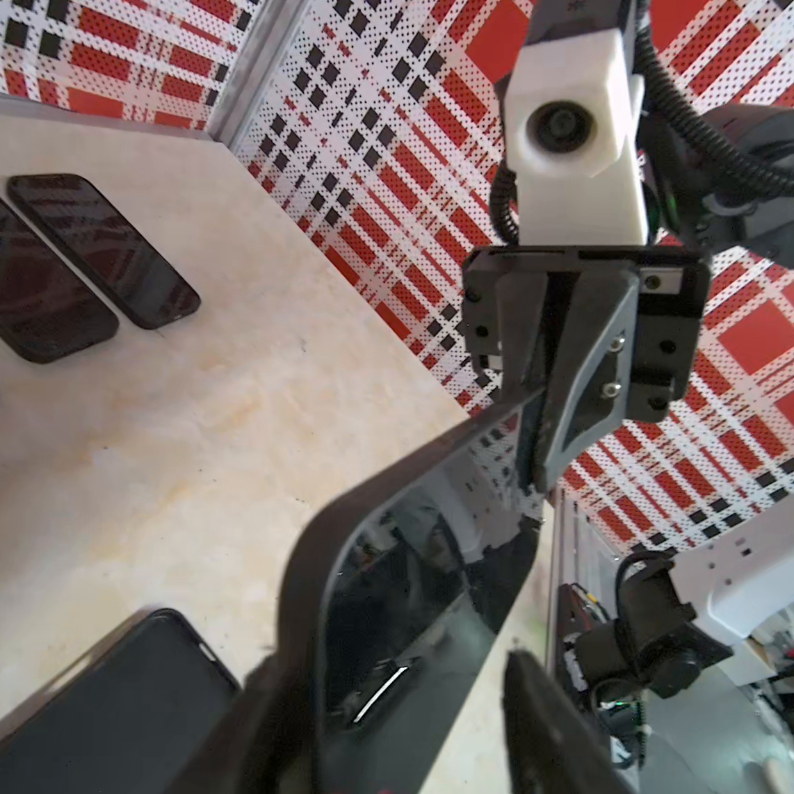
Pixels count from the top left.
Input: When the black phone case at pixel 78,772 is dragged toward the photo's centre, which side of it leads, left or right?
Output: right
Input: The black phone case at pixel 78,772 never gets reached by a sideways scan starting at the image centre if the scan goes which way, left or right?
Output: right
